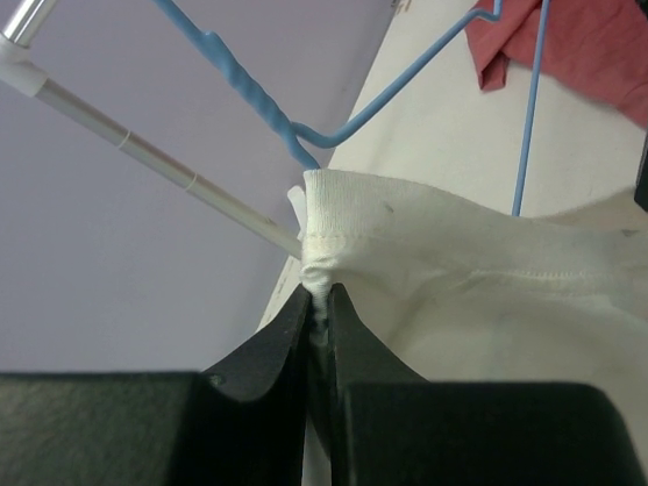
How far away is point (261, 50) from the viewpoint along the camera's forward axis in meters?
0.709

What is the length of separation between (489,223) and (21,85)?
1.324 ft

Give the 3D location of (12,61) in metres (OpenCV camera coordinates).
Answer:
(-0.254, -0.148, 0.375)

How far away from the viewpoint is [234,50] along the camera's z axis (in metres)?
0.680

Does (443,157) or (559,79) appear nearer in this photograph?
(559,79)

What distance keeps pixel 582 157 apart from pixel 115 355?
2.089ft

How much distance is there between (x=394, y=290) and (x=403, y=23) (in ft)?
2.514

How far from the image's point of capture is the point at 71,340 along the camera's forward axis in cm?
59.4

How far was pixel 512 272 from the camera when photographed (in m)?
0.178

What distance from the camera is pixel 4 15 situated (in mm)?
500

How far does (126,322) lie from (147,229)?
132mm

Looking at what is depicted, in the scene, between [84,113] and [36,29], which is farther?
[84,113]

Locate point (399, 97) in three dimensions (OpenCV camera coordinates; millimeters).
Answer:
(123, -236, 724)

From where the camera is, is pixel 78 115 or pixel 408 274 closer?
pixel 408 274

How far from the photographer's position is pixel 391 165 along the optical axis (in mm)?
674

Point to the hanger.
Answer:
(249,87)

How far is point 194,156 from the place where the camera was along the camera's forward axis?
0.666 meters

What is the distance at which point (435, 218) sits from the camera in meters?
0.151
